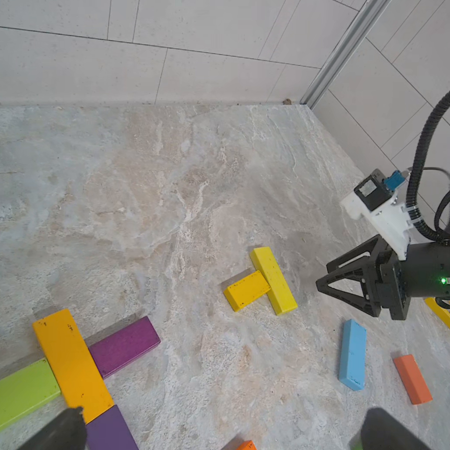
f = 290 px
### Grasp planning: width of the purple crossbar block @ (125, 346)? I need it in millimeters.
That'd be about 28 mm.

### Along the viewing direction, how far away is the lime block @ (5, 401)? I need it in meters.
0.208 m.

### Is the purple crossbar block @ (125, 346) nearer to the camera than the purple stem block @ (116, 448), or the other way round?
It looks like the purple stem block is nearer.

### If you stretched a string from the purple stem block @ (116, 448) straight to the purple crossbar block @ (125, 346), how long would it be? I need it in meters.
0.073 m or so.

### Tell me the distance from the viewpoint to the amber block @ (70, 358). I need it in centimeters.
Somewhere near 23.8 cm.

